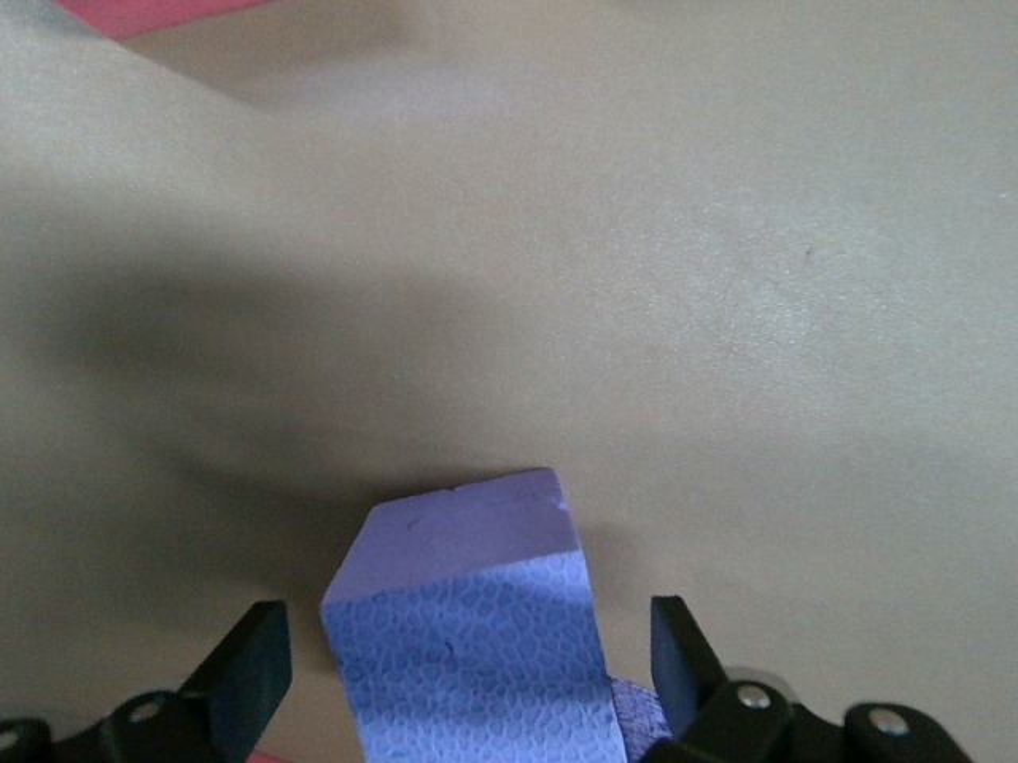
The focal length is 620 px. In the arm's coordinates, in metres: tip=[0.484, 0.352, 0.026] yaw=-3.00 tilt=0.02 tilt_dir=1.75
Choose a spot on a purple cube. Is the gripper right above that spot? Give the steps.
Purple cube: pixel (462, 628)
Where the gripper would land: (472, 608)
Gap right in the image ≈ 0.000 m
Gap up in the image ≈ 0.011 m (measured in the arm's xy plane; from this camera angle, the point appears below the landing spot)
Image right, in the arm's axes = (cos(yaw), sin(yaw)) = (cos(-3.00), sin(-3.00)) = (-0.990, -0.141)
Image up, in the arm's axes = (-sin(yaw), cos(yaw)) = (0.141, -0.990)
Move = gap right × image right + gap up × image up = 0.000 × (-0.990, -0.141) + 0.011 × (0.141, -0.990) = (0.002, -0.011) m
Goal = tip + move = (0.484, 0.352) + (0.002, -0.011) = (0.486, 0.341) m
Distance to move = √(0.002² + (-0.011)²) = 0.011 m
Lined up (within 0.02 m)? 0.011 < 0.02, so yes
